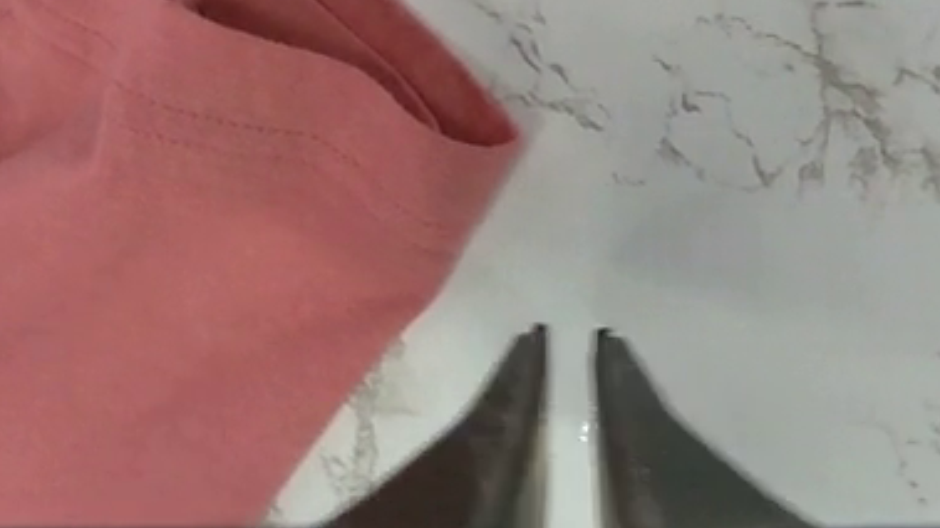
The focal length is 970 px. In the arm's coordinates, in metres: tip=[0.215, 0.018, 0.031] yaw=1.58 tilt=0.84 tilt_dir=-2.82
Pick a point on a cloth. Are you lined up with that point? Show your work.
Cloth: at (145, 167)
Going straight down, the gripper lands at: (613, 334)
Error right in the picture ~ -0.080 m
Error up in the picture ~ 0.030 m
Picture right, in the arm's axes = (cos(yaw), sin(yaw)) = (cos(1.58), sin(1.58)) = (-0.009, 1.000)
Picture up, in the arm's axes = (-sin(yaw), cos(yaw)) = (-1.000, -0.009)
Move = error right * picture right + error up * picture up = -0.080 * (-0.009, 1.000) + 0.030 * (-1.000, -0.009) = (-0.029, -0.080) m
New position = tip + move = (0.215, 0.018) + (-0.029, -0.080) = (0.186, -0.062) m
Distance to move = sqrt((-0.029)**2 + (-0.080)**2) = 0.085 m
Lined up (within 0.02 m)? 0.085 >= 0.02, so no
